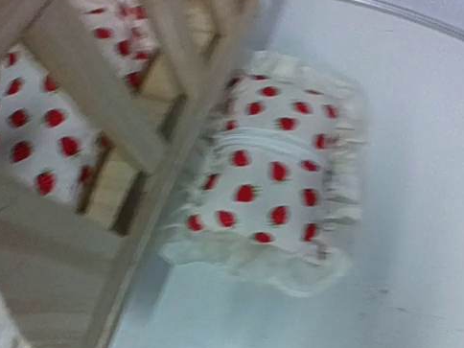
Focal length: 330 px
Looking at the small red-dotted pillow, how wide is it? A rough figure will do.
My estimate is 16 cm.
what depth is the small red-dotted pillow at
A rough figure will do.
The depth is 28 cm.
